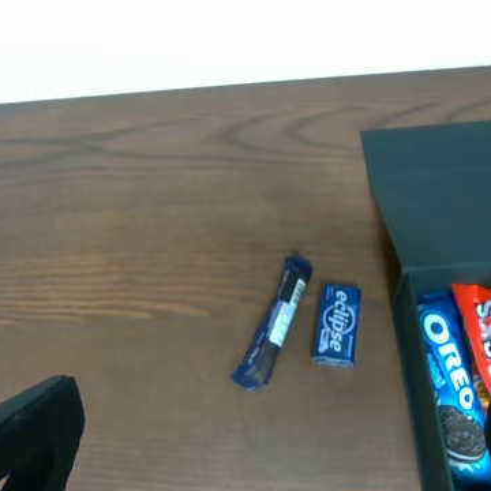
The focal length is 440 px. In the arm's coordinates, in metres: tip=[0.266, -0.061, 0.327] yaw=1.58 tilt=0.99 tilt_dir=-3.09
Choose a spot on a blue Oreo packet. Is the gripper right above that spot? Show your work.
Blue Oreo packet: at (460, 409)
Where the gripper would land: (301, 479)
Offset right in the image ≈ 0.133 m
Offset up in the image ≈ 0.050 m
Image right, in the arm's axes = (cos(yaw), sin(yaw)) = (cos(1.58), sin(1.58)) = (-0.009, 1.000)
Image up, in the arm's axes = (-sin(yaw), cos(yaw)) = (-1.000, -0.009)
Move = offset right × image right + offset up × image up = 0.133 × (-0.009, 1.000) + 0.050 × (-1.000, -0.009) = (-0.051, 0.133) m
New position = tip + move = (0.266, -0.061) + (-0.051, 0.133) = (0.215, 0.072) m
Length of the move = √((-0.051)² + 0.133²) = 0.142 m
Lined up (within 0.02 m)? 0.142 ≥ 0.02, so no
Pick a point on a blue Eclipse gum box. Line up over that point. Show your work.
Blue Eclipse gum box: at (341, 295)
Where the gripper would land: (301, 479)
Offset right in the image ≈ 0.044 m
Offset up in the image ≈ 0.164 m
Image right, in the arm's axes = (cos(yaw), sin(yaw)) = (cos(1.58), sin(1.58)) = (-0.009, 1.000)
Image up, in the arm's axes = (-sin(yaw), cos(yaw)) = (-1.000, -0.009)
Move = offset right × image right + offset up × image up = 0.044 × (-0.009, 1.000) + 0.164 × (-1.000, -0.009) = (-0.164, 0.043) m
New position = tip + move = (0.266, -0.061) + (-0.164, 0.043) = (0.102, -0.018) m
Length of the move = √((-0.164)² + 0.043²) = 0.170 m
Lined up before the move (within 0.02 m)? 0.170 ≥ 0.02, so no
